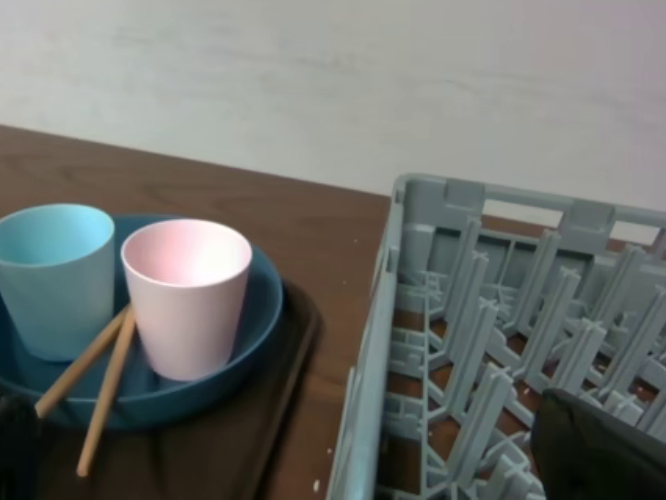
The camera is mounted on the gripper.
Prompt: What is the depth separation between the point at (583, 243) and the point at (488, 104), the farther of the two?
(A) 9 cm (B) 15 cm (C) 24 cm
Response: B

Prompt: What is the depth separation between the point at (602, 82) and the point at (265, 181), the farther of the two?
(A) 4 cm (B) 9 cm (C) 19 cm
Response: B

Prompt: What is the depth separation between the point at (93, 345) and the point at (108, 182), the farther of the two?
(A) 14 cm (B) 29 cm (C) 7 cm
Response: B

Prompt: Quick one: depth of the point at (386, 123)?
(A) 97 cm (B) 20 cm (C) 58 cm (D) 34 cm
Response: C

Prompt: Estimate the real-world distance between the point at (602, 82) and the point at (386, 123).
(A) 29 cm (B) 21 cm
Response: B

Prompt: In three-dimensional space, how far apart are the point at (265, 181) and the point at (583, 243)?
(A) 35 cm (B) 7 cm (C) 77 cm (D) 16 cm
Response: A

